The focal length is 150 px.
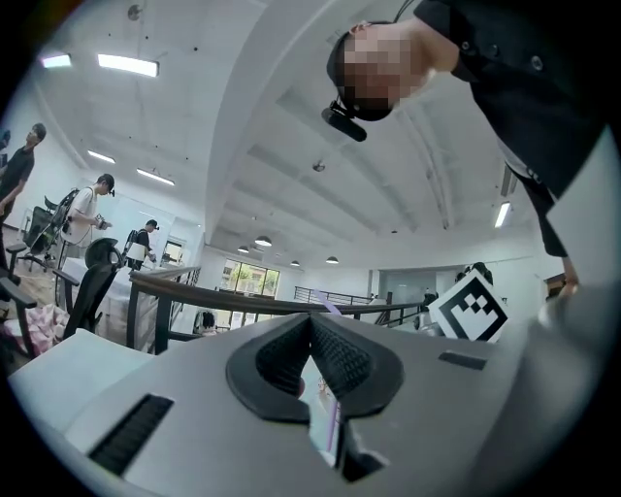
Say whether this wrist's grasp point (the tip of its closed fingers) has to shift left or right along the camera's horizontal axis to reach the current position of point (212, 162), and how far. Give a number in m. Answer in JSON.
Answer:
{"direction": "left", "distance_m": 1.046}

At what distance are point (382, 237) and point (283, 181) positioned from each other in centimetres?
446.5

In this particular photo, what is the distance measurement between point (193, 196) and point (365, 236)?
6.838 m

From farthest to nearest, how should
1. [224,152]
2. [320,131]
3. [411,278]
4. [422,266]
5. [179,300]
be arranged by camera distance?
[411,278] → [422,266] → [320,131] → [224,152] → [179,300]

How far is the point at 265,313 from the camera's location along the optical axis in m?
0.758

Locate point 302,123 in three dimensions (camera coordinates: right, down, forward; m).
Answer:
(-0.107, -1.895, 1.910)

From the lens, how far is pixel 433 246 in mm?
4175

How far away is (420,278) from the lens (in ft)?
16.534

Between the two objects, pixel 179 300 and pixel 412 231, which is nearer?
pixel 179 300

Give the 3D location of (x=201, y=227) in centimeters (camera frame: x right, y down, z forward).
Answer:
(-359.7, -55.9, 422.7)

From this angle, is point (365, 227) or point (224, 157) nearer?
point (224, 157)

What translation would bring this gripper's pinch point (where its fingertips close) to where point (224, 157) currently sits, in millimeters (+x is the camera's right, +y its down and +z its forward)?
(-855, -925, 1112)

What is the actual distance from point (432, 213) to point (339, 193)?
295.7 centimetres

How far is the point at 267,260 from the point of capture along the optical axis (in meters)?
6.999

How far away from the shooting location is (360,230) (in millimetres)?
5765

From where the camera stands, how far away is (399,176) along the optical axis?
108.32 inches

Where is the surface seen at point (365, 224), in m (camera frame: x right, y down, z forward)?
(2.049, -0.718, 5.106)

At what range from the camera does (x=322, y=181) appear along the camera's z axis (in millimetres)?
3511

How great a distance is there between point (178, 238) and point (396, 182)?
6.425m

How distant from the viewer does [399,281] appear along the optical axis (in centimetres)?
557.4

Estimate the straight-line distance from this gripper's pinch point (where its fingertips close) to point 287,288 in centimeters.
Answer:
789.4

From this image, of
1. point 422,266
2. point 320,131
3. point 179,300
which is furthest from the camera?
point 422,266

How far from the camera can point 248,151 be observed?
2.791 metres

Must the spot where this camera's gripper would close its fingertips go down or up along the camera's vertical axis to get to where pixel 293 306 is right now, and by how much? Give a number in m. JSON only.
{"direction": "down", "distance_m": 0.335}

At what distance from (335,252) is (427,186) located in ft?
16.386

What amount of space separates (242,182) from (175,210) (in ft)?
8.057

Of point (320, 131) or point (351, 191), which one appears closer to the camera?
point (320, 131)
